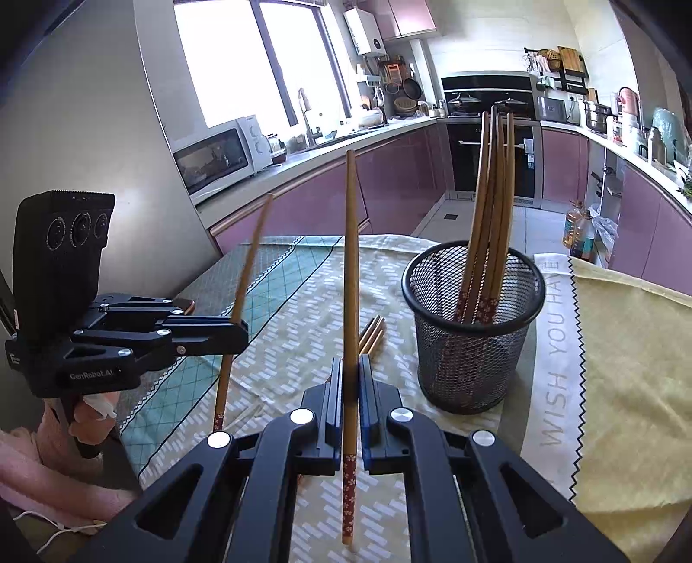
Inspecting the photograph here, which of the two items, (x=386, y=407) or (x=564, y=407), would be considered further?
(x=564, y=407)

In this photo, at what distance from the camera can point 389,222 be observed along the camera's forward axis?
1424 millimetres

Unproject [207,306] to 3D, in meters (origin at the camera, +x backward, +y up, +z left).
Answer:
(-0.387, -0.011, 0.227)

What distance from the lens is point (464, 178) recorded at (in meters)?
2.020

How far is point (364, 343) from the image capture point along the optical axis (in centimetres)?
25.0

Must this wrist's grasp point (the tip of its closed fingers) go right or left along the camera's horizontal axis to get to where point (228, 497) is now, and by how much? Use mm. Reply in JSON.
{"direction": "left", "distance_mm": 34}

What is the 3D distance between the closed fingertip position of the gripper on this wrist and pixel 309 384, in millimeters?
116

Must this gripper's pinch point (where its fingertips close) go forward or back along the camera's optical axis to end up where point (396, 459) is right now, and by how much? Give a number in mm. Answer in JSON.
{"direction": "back", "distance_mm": 63}

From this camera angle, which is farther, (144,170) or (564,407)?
(144,170)

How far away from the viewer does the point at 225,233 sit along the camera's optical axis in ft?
2.177

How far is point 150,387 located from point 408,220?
5.389 ft

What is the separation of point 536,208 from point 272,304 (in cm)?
237.9

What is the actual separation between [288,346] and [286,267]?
0.551 ft

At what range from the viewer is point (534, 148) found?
4.771 feet

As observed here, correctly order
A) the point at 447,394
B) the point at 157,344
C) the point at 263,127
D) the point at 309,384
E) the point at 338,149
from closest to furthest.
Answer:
the point at 157,344, the point at 447,394, the point at 309,384, the point at 338,149, the point at 263,127

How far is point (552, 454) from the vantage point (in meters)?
0.120

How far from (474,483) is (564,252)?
6.212 ft

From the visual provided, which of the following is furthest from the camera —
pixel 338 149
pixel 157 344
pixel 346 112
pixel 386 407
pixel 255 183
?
pixel 346 112

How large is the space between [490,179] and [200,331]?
0.205 m

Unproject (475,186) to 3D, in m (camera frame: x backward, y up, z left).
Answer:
(-2.014, 1.002, -1.126)

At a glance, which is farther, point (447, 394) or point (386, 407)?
point (447, 394)

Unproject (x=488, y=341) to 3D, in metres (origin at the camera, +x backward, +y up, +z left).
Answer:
(-0.121, -0.021, -0.071)

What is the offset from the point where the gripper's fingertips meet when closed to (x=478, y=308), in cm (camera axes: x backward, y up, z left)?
(-3.5, 3.1, -8.7)

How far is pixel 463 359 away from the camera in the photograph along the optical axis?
0.135 m

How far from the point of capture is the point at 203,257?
0.545 m

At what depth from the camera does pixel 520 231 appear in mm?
1579

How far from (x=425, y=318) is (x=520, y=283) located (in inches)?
3.00
